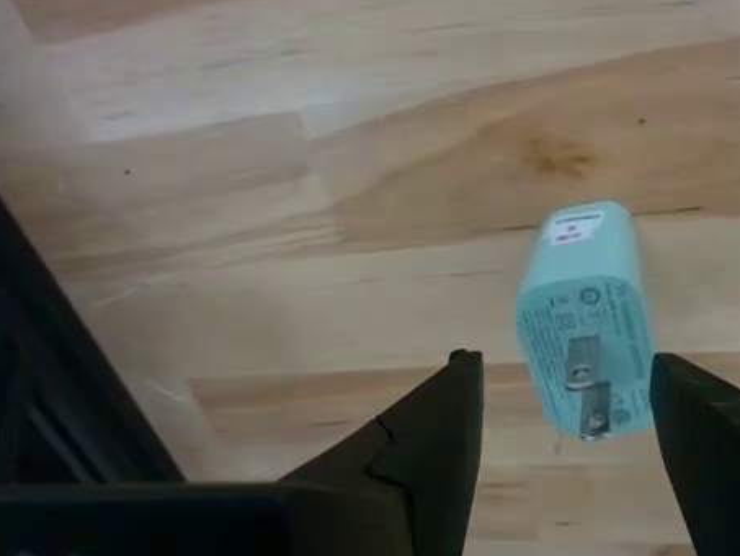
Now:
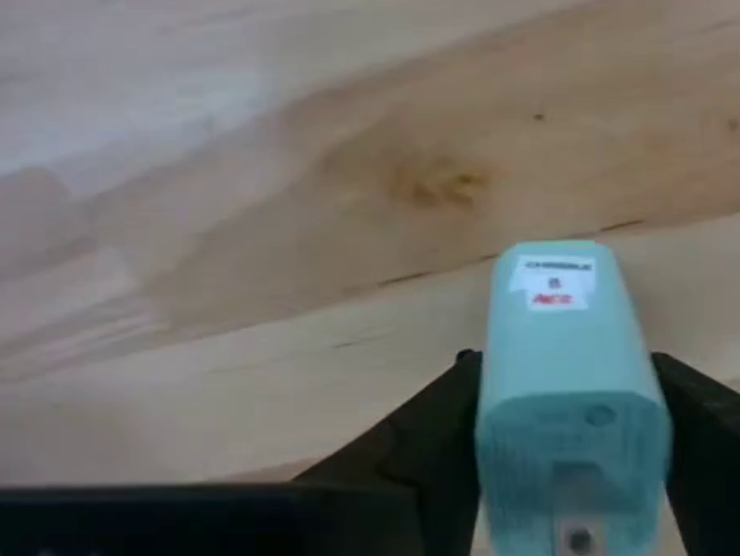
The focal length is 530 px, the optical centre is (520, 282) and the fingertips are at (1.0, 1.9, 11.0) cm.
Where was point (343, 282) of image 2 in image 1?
[475, 223]
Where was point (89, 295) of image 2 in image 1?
[293, 207]
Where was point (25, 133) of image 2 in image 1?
[292, 87]
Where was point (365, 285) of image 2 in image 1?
[491, 228]
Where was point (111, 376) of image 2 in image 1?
[288, 275]
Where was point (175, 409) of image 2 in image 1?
[324, 309]
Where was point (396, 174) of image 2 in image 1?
[531, 148]
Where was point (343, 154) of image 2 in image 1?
[498, 129]
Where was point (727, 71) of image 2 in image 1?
out of view
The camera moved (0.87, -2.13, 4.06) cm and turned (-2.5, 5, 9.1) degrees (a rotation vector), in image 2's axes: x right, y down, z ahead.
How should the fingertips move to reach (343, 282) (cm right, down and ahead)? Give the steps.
Match in image 1: (475, 223)
Lens distortion: small
Corrected for the turn = (475, 223) rotated by (2.5, -5, -9.1) degrees = (417, 210)
Parallax in x = 417 - 343 = 74 px
Pixels from centre = 417 - 520 = -103 px
Depth = (focal length · move right - pixels from centre · move ahead) / parallax = (530 · 0.87 - (-103) · 4.06) / 74 = (461.1 - (-418.18)) / 74 = 879.28 / 74 = 11.9 cm
Right of the camera = (x - centre x) · depth / focal length = (343 - 520) · 11.9 / 530 = -4.0 cm
Down from the camera = (y - centre y) · depth / focal length = (282 - 282) · 11.9 / 530 = 0.0 cm
Offset = (right, down, depth) - fingertips = (-4.0, 0.0, 11.9) - (1.0, 1.9, 11.0) = (-5.0, -1.9, 0.9) cm
Is that point where the fingertips would close? no
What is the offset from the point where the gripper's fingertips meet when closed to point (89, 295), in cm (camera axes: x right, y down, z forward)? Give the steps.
Match in image 1: (293, 207)
Lens distortion: small
Corrected for the turn = (293, 207) rotated by (2.5, -5, -9.1) degrees = (223, 222)
Parallax in x = 223 - 89 = 134 px
Pixels from centre = 223 - 520 = -297 px
Depth = (focal length · move right - pixels from centre · move ahead) / parallax = (530 · 0.87 - (-297) · 4.06) / 134 = (461.1 - (-1205.82)) / 134 = 1666.92 / 134 = 12.4 cm
Right of the camera = (x - centre x) · depth / focal length = (89 - 520) · 12.4 / 530 = -10.1 cm
Down from the camera = (y - centre y) · depth / focal length = (295 - 282) · 12.4 / 530 = 0.3 cm
Offset = (right, down, depth) - fingertips = (-10.1, 0.3, 12.4) - (1.0, 1.9, 11.0) = (-11.1, -1.6, 1.4) cm
Is that point where the fingertips would close? no
